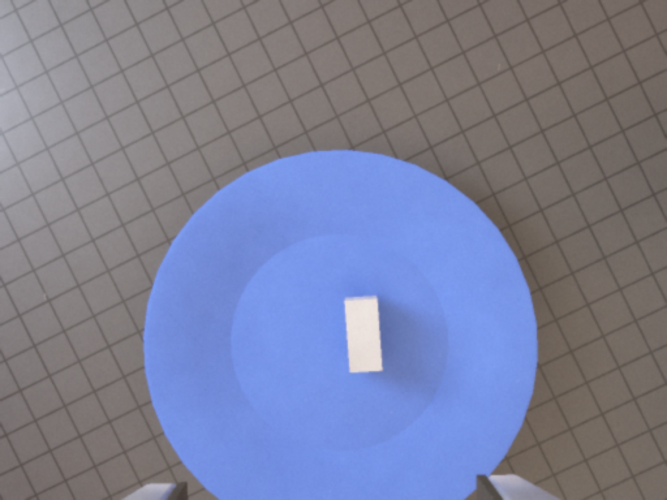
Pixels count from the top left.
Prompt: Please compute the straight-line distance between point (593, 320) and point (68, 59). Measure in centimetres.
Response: About 41.3 cm

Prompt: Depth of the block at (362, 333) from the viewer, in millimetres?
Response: About 399 mm

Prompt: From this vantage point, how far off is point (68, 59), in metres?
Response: About 0.427 m

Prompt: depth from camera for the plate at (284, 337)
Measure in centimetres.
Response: About 42.2 cm

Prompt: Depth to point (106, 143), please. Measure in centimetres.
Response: About 42.7 cm

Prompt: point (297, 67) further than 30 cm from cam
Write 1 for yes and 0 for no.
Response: 1

